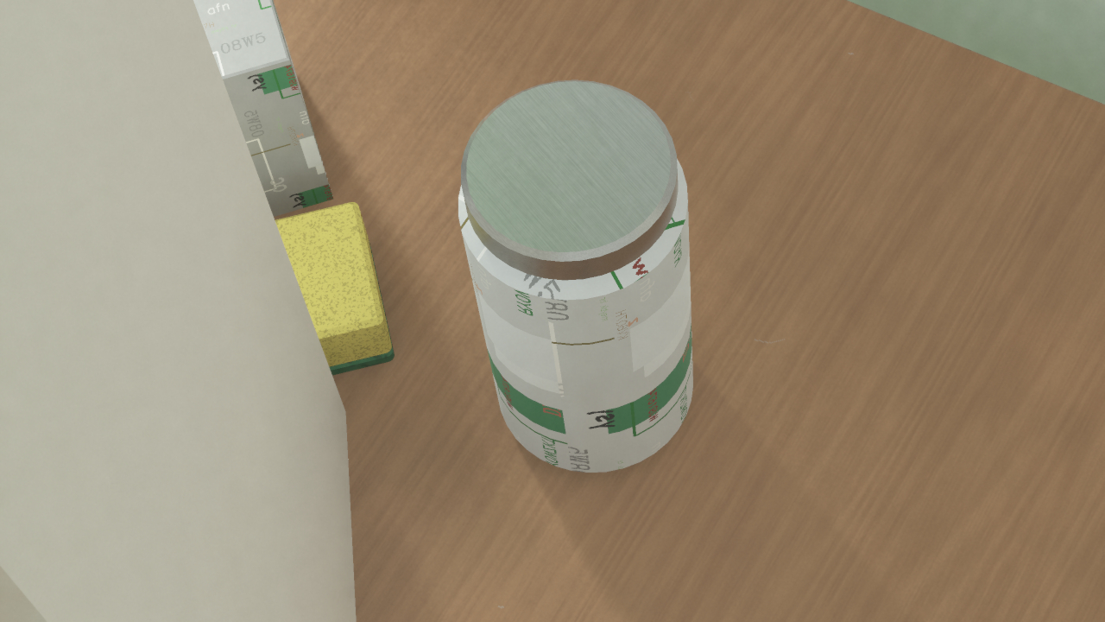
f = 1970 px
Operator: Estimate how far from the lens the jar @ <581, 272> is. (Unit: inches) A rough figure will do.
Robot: approx. 23 in
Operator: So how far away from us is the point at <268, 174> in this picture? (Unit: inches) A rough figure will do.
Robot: approx. 30 in
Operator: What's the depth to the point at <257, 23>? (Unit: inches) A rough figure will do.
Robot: approx. 28 in
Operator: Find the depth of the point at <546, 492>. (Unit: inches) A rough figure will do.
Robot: approx. 28 in
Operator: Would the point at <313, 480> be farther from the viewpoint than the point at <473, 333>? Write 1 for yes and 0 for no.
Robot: 0
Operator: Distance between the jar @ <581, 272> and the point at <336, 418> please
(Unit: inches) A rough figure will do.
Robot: approx. 6 in
